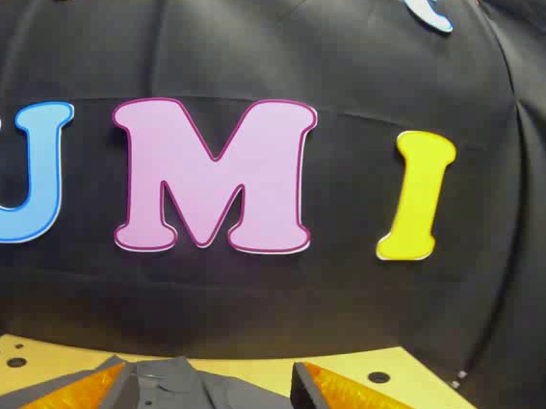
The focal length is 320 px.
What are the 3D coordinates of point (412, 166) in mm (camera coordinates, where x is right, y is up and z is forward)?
(297, 95, 603)

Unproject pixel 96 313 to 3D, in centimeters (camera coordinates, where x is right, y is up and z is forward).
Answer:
(-36.9, -26.0, 53.7)

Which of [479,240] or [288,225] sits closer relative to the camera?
[288,225]

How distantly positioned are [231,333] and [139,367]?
0.747 ft

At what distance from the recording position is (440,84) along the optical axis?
0.60 m

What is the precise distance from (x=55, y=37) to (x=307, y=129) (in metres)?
0.55

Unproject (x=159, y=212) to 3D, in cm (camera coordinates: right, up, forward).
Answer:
(-19.5, -1.3, 50.6)

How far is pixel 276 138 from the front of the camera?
535 mm

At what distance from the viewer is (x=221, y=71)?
1.657 feet

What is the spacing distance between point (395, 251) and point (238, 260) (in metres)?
0.34

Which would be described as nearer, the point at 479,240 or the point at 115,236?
the point at 115,236

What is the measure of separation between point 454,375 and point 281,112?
91.7 cm

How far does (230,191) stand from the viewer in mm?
528

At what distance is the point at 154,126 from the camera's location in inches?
19.21

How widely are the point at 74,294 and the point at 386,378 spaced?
28.63 inches

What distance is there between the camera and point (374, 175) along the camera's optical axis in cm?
58.7

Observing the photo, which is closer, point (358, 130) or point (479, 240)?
point (358, 130)

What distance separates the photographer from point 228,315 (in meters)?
0.59

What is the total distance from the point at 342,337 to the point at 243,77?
67.1cm

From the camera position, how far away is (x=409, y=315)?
683 mm

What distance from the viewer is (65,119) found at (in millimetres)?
449
